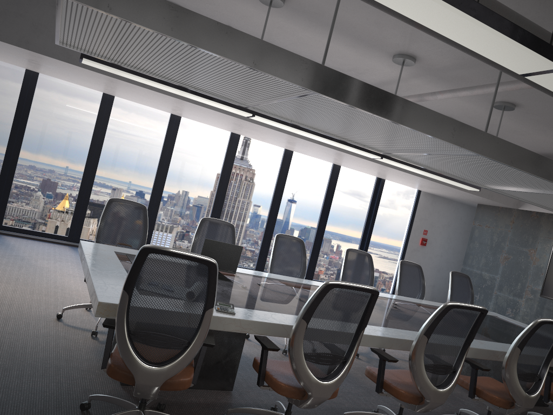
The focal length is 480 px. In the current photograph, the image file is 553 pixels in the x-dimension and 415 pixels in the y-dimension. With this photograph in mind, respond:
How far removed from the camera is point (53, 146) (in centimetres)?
765

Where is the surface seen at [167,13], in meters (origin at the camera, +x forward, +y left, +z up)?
(2.79, 0.64, 1.13)

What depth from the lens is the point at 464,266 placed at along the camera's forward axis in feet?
34.0

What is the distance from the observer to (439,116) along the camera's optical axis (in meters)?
3.74

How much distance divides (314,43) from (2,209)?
5435mm

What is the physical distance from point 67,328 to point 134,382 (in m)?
1.96

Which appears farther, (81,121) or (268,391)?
(81,121)

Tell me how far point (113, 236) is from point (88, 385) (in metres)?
1.74

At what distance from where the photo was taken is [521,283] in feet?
29.9

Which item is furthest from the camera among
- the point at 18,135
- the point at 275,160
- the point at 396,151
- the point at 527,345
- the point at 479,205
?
the point at 479,205

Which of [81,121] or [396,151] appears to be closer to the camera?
[396,151]

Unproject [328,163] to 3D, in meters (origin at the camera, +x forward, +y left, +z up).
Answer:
(9.82, -1.07, 0.90)

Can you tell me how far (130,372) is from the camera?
2430 millimetres

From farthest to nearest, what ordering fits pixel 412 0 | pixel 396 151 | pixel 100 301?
pixel 396 151 > pixel 100 301 > pixel 412 0

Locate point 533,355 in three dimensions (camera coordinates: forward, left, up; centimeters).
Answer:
(377, -203, -116)

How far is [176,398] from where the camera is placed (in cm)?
336

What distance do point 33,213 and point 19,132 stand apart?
1271 millimetres

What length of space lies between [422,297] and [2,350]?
4946 millimetres

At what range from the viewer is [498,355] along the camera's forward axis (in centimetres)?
400

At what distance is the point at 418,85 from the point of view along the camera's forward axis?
19.6ft

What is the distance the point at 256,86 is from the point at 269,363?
1991mm

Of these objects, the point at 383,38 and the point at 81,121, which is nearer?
the point at 383,38

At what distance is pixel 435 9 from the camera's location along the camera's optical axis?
2.01m
